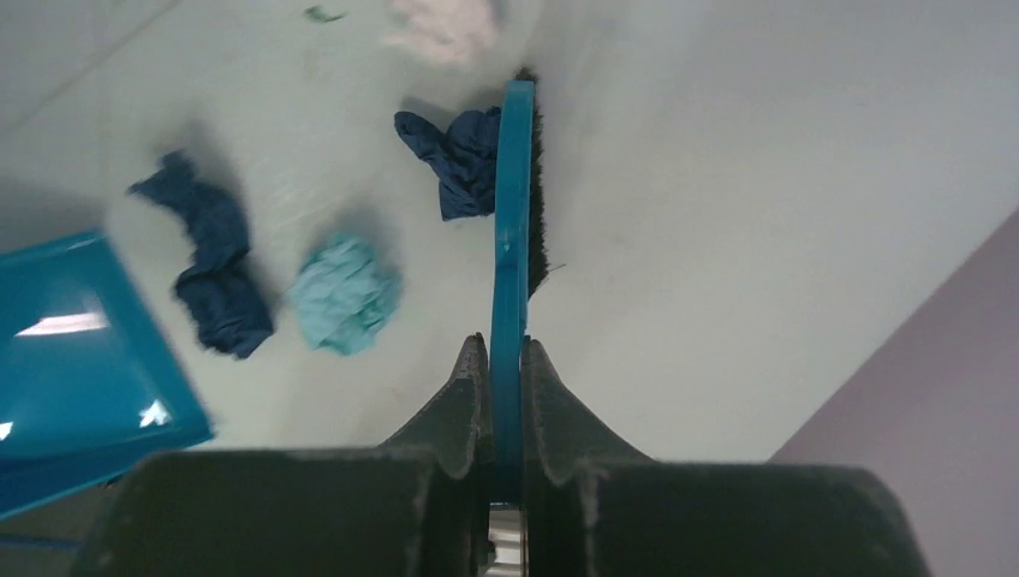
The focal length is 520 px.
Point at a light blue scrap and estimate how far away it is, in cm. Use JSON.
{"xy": [345, 293], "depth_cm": 24.2}
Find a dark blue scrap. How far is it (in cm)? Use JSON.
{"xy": [218, 291], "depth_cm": 23.0}
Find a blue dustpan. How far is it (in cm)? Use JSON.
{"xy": [100, 408], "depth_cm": 26.2}
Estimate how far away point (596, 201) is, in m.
0.24
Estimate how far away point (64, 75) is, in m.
0.18
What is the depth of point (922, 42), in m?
0.22
